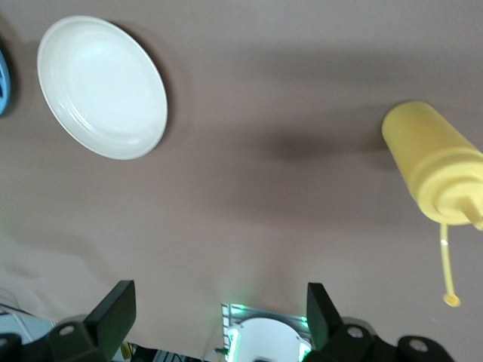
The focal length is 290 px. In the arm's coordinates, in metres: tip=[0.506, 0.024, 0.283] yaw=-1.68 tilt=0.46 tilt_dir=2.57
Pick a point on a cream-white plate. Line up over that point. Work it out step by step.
Cream-white plate: pixel (103, 88)
Where the gripper would land: (276, 123)
Gap right in the picture ≈ -0.259 m
Gap up in the picture ≈ 0.041 m
Picture right, in the arm's axes = (cos(yaw), sin(yaw)) = (cos(-1.68), sin(-1.68)) = (-0.109, -0.994)
Picture up, in the arm's axes = (-sin(yaw), cos(yaw)) = (0.994, -0.109)
Move = gap right × picture right + gap up × picture up = -0.259 × (-0.109, -0.994) + 0.041 × (0.994, -0.109) = (0.069, 0.253) m
Goal = tip + move = (0.506, 0.024) + (0.069, 0.253) = (0.575, 0.277) m
Distance to move = √(0.069² + 0.253²) = 0.262 m
Lined up before the move (within 0.02 m)? 0.262 ≥ 0.02, so no
